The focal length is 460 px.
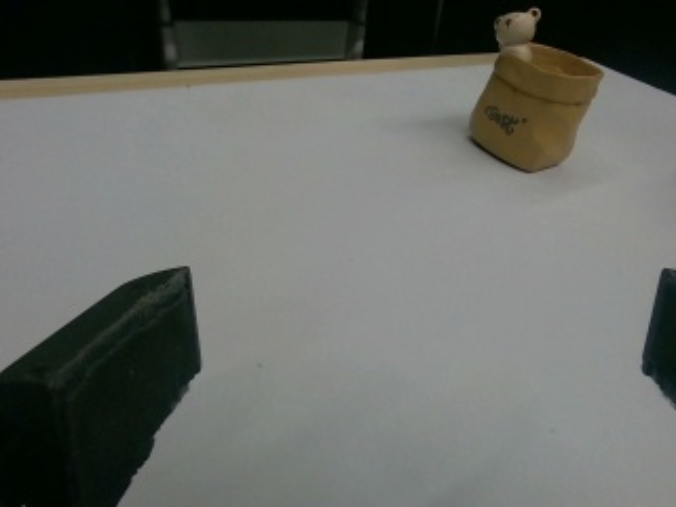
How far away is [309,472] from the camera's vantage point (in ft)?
0.52

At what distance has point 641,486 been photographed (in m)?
0.16

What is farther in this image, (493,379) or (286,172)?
(286,172)

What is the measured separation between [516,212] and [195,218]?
0.670 feet

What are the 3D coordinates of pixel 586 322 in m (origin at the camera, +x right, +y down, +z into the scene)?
(0.129, 0.036, 0.226)

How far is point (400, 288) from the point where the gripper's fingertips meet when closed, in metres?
0.12

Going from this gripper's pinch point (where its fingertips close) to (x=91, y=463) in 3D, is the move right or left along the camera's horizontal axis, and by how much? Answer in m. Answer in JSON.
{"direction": "left", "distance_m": 0.051}

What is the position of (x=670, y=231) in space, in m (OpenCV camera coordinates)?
(0.238, -0.016, 0.306)

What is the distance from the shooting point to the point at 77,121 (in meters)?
0.34

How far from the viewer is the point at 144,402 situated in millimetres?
72

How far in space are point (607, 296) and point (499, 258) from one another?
63 millimetres

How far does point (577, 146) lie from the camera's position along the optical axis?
0.40m

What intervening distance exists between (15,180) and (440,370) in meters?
0.26

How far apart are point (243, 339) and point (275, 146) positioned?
0.18 metres

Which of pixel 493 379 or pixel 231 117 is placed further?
pixel 231 117

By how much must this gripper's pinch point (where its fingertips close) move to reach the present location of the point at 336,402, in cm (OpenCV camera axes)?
(-2.1, 5.2, 6.8)

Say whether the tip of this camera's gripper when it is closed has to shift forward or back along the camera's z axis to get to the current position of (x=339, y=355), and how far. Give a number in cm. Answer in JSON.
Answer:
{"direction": "forward", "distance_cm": 8.6}

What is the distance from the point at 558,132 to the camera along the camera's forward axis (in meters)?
0.33

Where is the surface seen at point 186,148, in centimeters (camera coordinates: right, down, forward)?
(-10.2, -7.2, 32.2)

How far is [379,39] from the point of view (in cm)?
210.5

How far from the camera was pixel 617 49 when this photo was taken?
4.098ft

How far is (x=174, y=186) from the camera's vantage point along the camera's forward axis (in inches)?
11.20

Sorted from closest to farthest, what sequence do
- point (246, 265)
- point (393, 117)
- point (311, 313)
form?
1. point (311, 313)
2. point (246, 265)
3. point (393, 117)

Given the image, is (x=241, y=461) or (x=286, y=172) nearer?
(x=241, y=461)

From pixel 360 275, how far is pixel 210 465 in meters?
0.11

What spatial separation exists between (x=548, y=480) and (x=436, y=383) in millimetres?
54

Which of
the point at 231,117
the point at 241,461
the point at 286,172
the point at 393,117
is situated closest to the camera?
the point at 241,461
